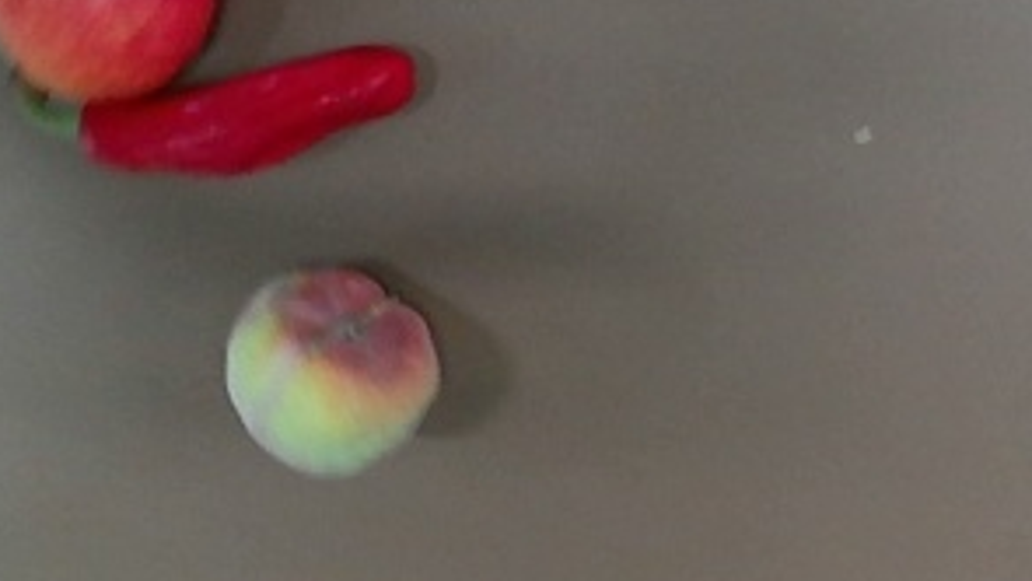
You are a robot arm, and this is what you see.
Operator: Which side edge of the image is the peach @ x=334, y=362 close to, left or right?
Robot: left
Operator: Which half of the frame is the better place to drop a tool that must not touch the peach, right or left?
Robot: right
